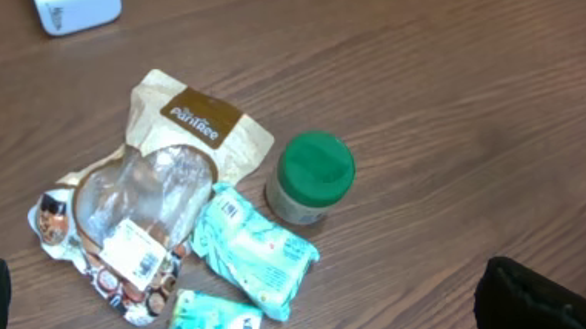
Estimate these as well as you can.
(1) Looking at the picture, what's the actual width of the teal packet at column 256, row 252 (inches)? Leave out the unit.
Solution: 2.6
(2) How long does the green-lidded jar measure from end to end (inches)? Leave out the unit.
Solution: 3.7
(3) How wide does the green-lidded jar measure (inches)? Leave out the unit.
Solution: 2.4
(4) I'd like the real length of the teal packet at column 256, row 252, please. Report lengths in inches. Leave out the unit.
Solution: 4.2
